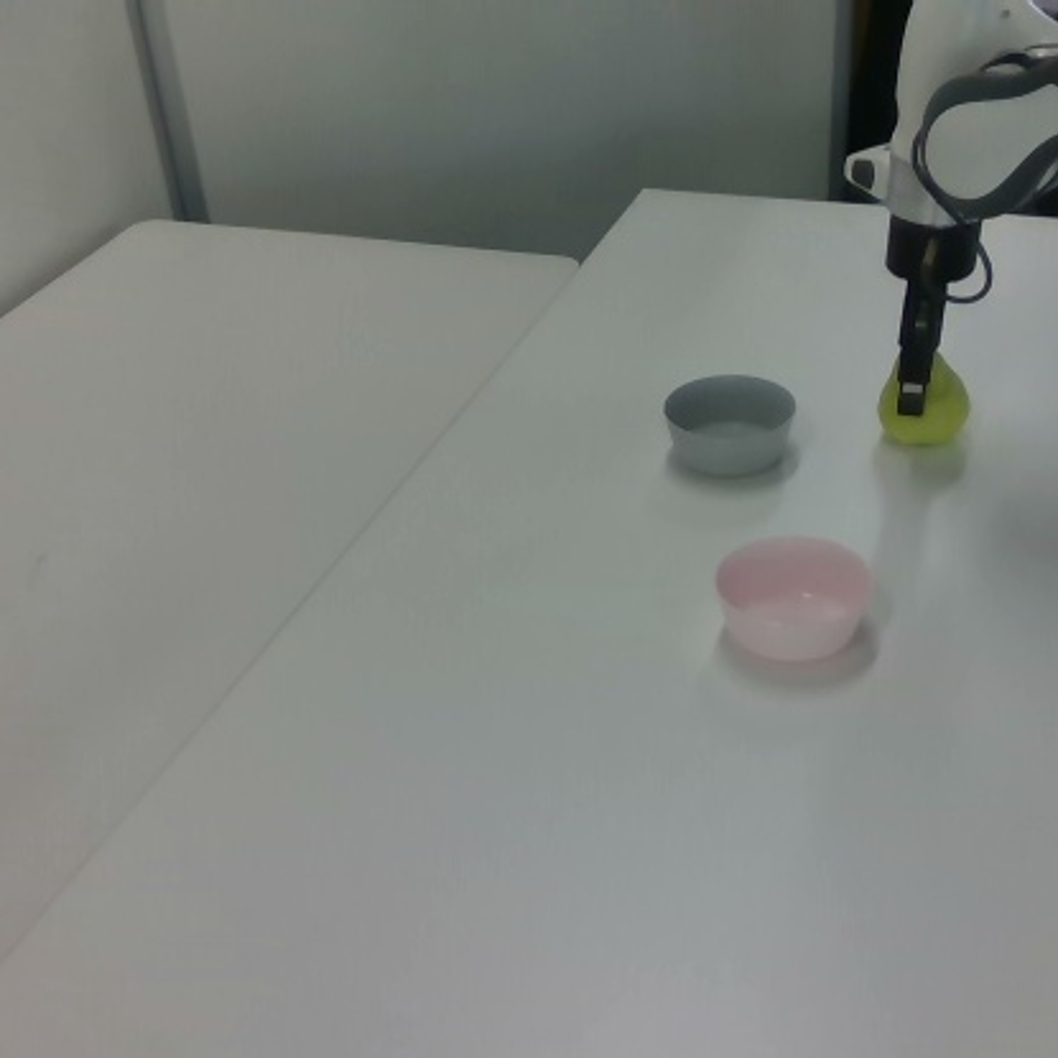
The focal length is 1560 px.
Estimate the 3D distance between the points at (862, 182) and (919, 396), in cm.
18.7
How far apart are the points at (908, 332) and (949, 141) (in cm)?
21.0
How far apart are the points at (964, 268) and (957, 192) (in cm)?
17.6
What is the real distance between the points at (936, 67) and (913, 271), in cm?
16.9
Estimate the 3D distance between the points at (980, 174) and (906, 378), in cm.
24.7
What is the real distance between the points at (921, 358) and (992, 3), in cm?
28.0
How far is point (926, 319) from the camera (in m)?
1.28
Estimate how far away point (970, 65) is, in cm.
116.6
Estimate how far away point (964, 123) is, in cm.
108.5
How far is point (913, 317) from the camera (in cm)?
129.9
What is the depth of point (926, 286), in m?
1.28
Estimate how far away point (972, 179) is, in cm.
109.7
